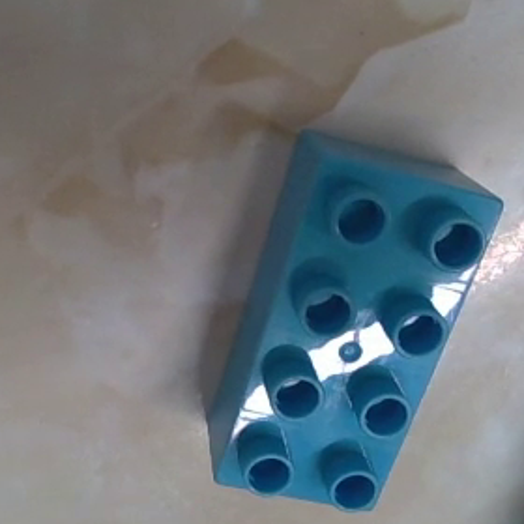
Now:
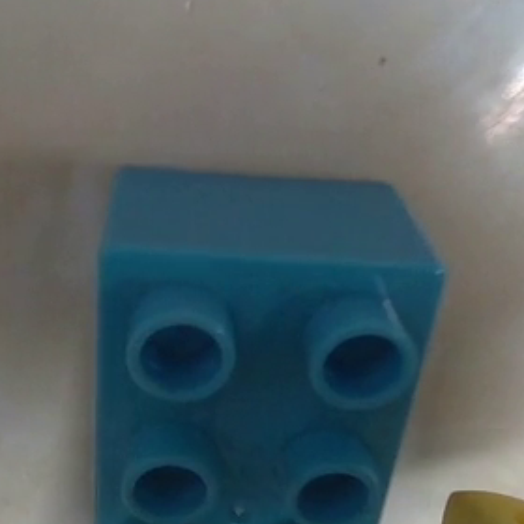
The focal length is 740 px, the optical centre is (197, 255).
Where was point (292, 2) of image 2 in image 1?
out of view
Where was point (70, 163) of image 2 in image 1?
out of view
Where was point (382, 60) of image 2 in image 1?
out of view
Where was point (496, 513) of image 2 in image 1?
on the gripper
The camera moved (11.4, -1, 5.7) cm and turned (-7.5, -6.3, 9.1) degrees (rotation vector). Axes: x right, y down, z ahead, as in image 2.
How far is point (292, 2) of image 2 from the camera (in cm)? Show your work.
Match in image 1: out of view, so can't triangulate
Depth ~ 7.3 cm
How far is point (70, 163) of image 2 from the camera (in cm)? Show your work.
Match in image 1: out of view, so can't triangulate
Depth ~ 8.0 cm
